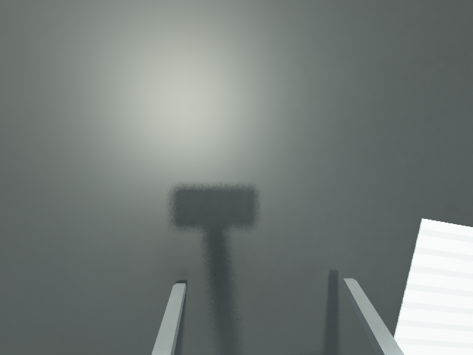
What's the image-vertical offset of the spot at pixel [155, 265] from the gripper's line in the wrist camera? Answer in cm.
0.8 centimeters up.
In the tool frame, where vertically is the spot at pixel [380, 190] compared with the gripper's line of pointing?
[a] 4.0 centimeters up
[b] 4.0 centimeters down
a
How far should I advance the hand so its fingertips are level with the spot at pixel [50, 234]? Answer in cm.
0.9 centimeters.
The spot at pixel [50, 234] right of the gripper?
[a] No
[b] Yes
a
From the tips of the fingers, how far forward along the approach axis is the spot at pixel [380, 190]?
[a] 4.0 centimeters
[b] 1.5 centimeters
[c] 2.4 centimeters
a
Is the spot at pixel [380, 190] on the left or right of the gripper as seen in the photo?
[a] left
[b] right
b
